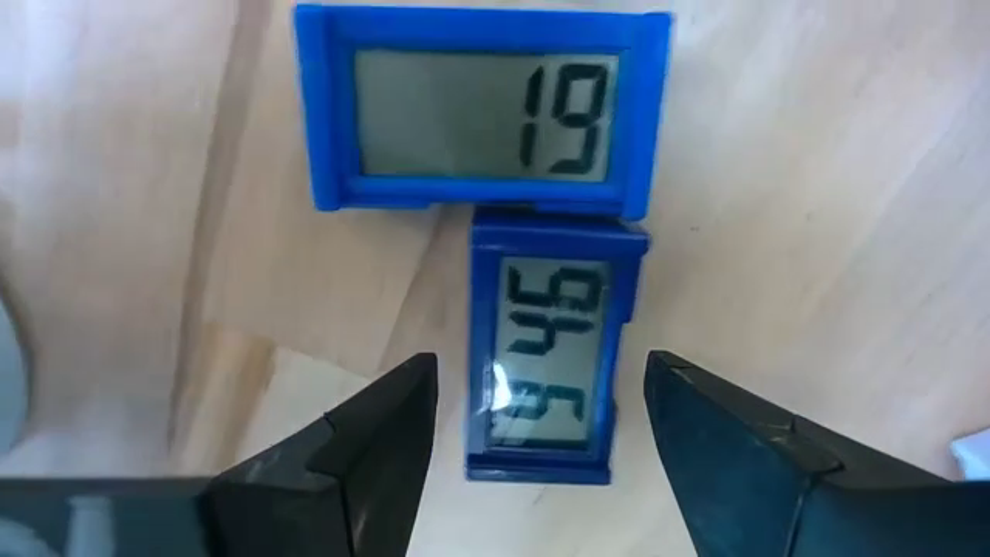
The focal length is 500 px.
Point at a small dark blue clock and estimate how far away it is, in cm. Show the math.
Position in the image: (486, 107)
Edges: (305, 106), (658, 117)
Span in pixels = sqrt((658 - 305)^2 + (117 - 106)^2) = 353 px
Real span ≈ 6.1 cm
Depth = focal length * real span / span in pixels = 500 * 6.1 / 353 = 8.6 cm
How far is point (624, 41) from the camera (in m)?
0.08
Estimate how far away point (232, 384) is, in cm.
12.5
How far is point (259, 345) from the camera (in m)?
0.12
